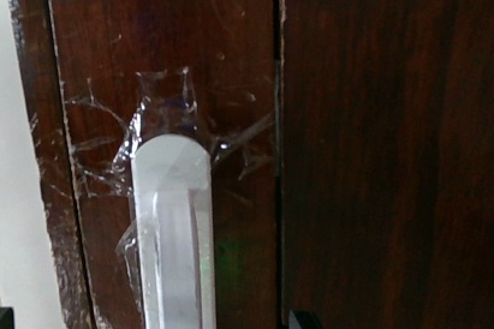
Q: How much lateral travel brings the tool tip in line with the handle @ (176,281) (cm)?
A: It's 1.0 centimetres right.
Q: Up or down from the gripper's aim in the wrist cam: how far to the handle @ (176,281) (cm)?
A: 0.6 centimetres up in the tool frame.
